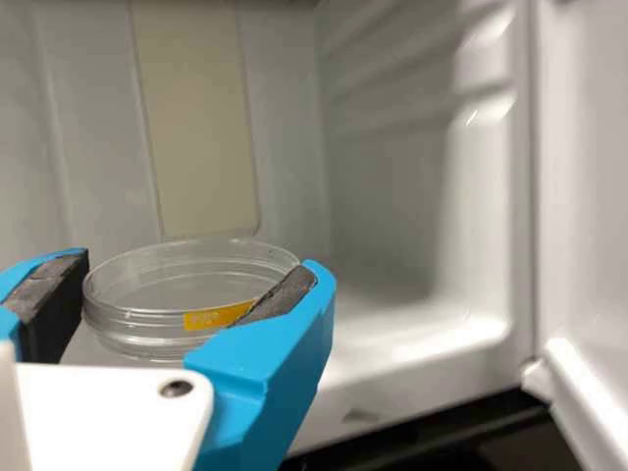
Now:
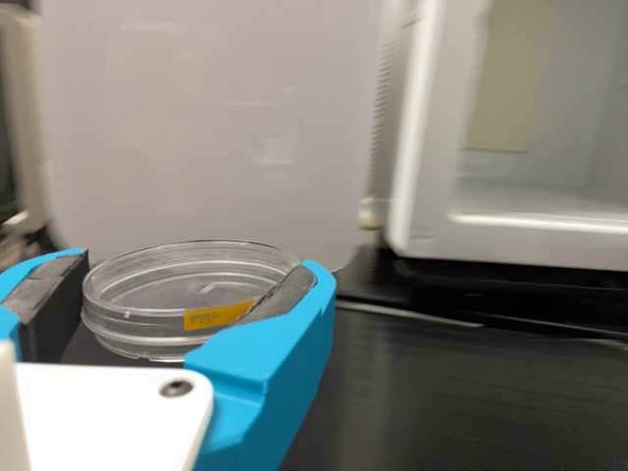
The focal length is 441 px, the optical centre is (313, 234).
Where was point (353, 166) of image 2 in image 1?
out of view
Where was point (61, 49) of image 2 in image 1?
out of view
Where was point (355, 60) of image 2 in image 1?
out of view
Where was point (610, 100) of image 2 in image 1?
[342, 161]
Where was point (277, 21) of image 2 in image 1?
out of view
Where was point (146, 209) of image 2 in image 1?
out of view
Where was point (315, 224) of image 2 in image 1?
out of view
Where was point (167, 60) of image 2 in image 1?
out of view
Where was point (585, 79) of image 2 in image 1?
[309, 140]
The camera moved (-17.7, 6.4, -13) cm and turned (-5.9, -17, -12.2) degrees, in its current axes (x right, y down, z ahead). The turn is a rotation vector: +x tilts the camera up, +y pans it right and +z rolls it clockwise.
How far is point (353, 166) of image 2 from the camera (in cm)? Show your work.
Same point in image 1: out of view, so can't triangulate
Depth ≈ 34.7 cm
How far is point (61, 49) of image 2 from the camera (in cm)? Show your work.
Same point in image 1: out of view, so can't triangulate
Depth ≈ 31.0 cm
